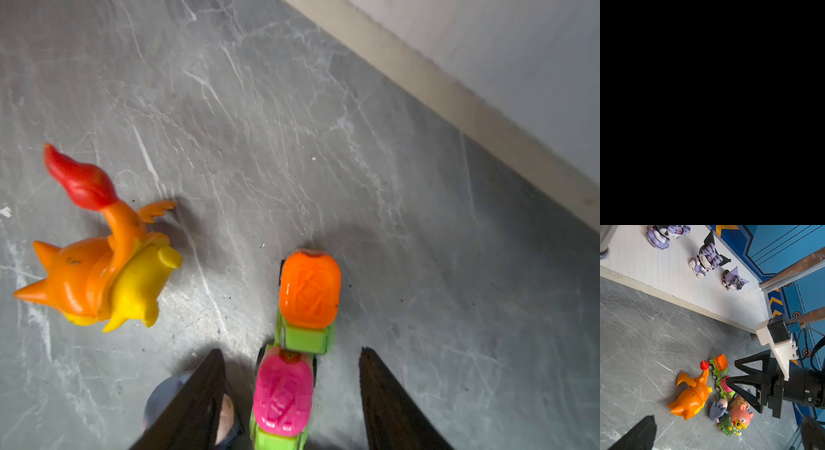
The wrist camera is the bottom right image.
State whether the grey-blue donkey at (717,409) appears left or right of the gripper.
Left.
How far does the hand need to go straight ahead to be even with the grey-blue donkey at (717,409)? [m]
0.133 meters in the pointing direction.
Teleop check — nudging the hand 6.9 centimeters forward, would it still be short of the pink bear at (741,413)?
Yep.
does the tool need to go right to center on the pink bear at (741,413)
Yep.
